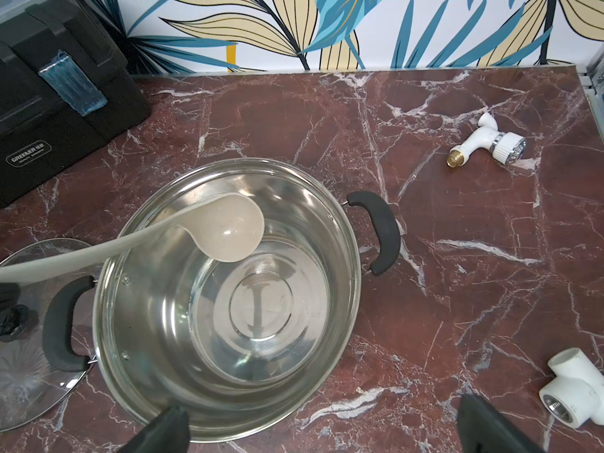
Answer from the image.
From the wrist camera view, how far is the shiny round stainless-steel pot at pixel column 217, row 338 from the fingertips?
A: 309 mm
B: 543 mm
A
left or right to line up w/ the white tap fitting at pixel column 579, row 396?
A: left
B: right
B
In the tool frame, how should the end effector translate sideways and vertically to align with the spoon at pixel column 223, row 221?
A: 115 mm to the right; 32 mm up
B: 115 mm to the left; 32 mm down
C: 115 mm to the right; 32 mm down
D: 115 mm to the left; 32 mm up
B
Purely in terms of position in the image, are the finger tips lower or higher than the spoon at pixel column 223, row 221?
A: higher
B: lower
B
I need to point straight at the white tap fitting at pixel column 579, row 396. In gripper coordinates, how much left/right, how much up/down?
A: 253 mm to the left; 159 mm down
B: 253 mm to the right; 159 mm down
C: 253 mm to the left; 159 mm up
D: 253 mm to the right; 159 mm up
B
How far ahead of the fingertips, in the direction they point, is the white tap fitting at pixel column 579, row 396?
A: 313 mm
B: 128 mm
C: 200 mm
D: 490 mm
B
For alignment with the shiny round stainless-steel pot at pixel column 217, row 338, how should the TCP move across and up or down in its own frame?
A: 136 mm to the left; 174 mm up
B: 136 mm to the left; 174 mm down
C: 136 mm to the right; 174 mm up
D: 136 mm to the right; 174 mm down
B
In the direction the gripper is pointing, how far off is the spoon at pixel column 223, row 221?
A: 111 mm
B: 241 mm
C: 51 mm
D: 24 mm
B
